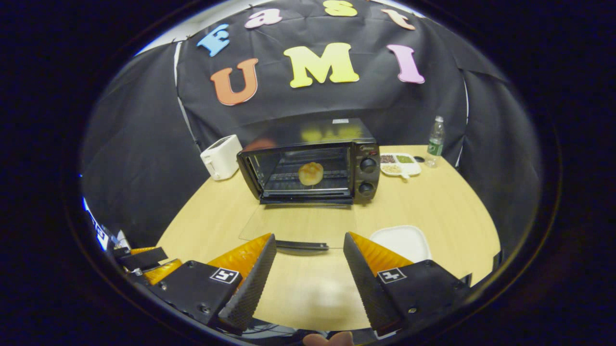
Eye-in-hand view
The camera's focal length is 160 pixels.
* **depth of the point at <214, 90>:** 609 mm
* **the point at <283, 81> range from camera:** 640 mm
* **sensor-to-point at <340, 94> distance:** 646 mm
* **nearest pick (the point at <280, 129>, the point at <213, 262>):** The point at <213, 262>
